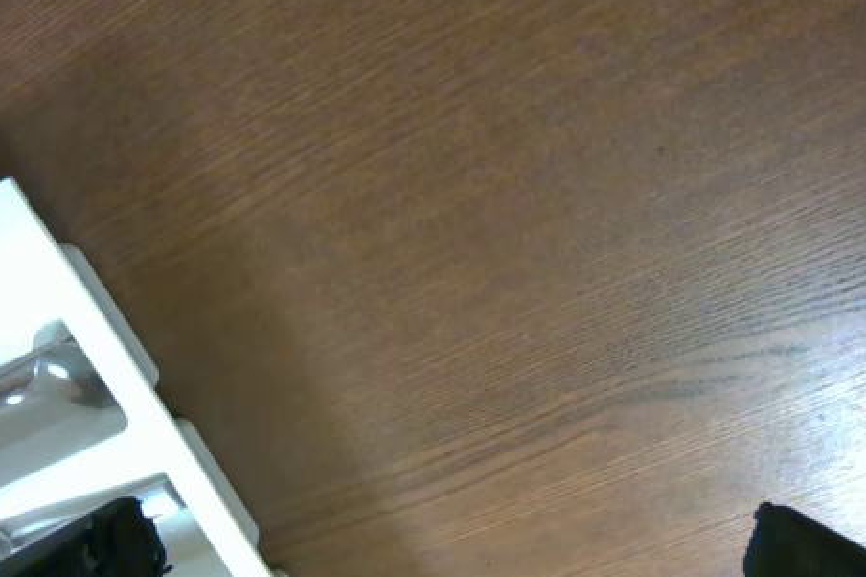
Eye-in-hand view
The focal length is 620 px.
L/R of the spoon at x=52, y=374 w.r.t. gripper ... left
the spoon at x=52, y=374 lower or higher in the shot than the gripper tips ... higher
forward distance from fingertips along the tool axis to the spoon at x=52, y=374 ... 22.3 cm
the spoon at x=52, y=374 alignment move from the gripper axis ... left: 22.2 cm, then down: 10.7 cm
